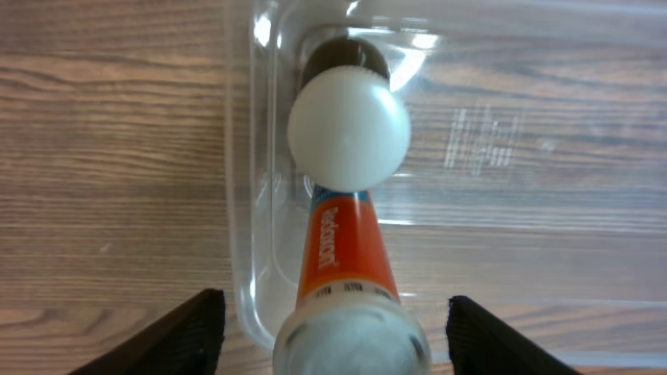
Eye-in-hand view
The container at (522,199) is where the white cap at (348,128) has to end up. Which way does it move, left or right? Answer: Right
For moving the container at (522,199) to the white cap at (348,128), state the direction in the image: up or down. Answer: Up
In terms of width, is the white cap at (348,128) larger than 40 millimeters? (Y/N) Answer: N
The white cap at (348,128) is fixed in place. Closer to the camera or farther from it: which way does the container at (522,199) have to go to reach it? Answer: Closer
